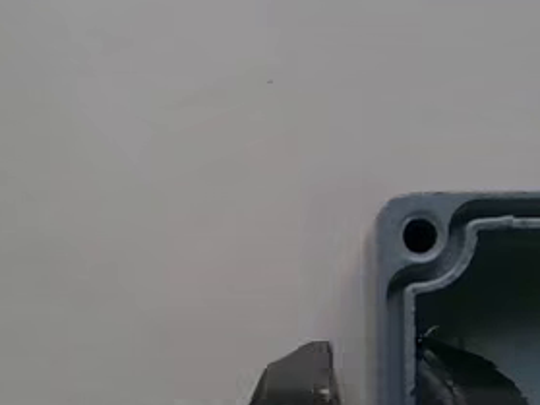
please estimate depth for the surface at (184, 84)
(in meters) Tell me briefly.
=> Roughly 0.112 m.
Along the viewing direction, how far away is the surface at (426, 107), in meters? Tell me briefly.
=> Around 0.109 m.
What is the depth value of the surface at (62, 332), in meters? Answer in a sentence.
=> It's roughly 0.107 m from the lens.
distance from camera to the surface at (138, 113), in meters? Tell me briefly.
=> 0.111 m from the camera.
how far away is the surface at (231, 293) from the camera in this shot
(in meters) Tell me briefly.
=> Somewhere near 0.106 m.
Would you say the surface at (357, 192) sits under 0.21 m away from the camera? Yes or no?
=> yes
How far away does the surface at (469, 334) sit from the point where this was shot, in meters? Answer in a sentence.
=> The depth is 0.094 m.
